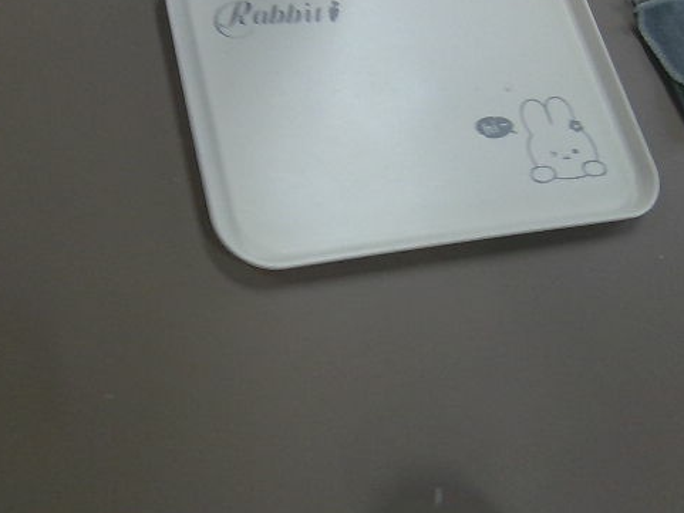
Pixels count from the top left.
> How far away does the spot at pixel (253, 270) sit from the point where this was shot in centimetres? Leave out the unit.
37
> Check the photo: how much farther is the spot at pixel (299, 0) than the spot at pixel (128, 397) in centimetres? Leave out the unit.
11
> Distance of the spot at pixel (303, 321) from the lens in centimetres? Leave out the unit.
37
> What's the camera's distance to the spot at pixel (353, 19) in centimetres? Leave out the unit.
45
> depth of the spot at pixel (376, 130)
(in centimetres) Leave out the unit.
43
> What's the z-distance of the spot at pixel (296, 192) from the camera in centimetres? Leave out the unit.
40
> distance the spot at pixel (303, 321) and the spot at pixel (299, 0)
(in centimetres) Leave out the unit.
22
